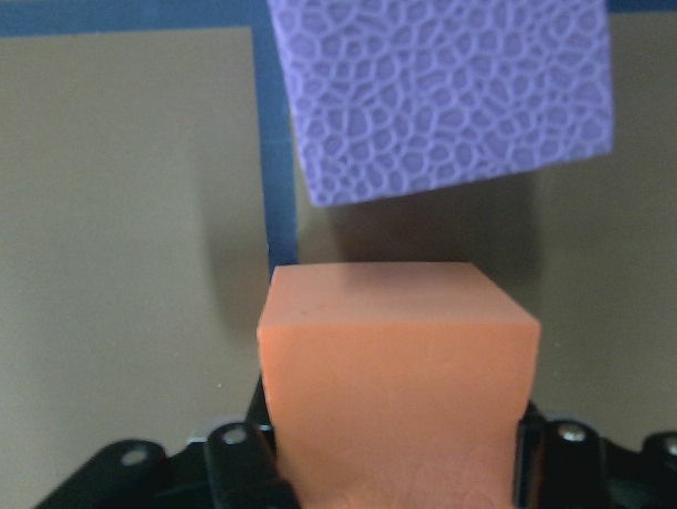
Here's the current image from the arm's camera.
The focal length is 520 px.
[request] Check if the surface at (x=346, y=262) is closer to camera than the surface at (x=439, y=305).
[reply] no
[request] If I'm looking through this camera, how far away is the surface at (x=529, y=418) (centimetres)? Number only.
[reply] 11.4
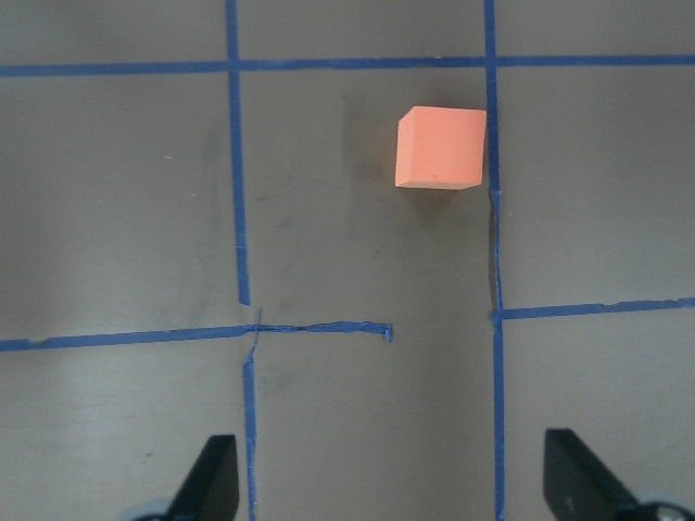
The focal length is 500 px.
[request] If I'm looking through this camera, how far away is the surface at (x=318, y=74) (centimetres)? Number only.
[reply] 45.2
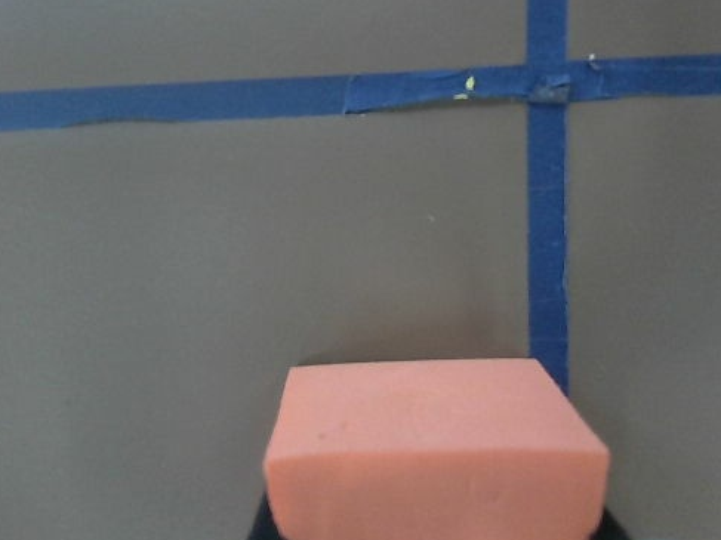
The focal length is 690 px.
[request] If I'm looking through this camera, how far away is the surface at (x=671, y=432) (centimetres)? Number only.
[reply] 17.6
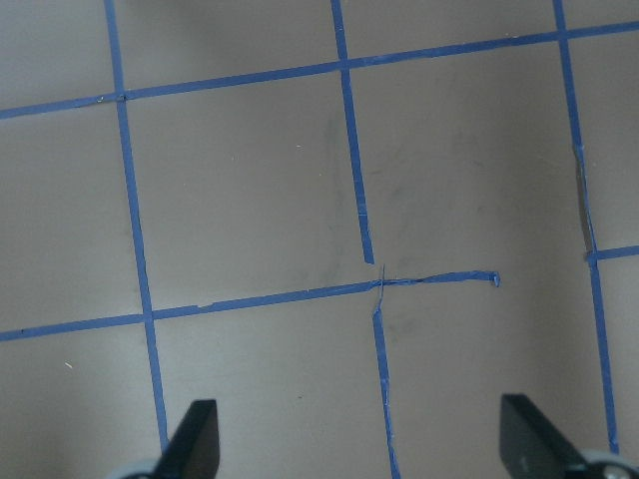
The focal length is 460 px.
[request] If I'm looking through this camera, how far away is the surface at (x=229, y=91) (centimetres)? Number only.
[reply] 49.5
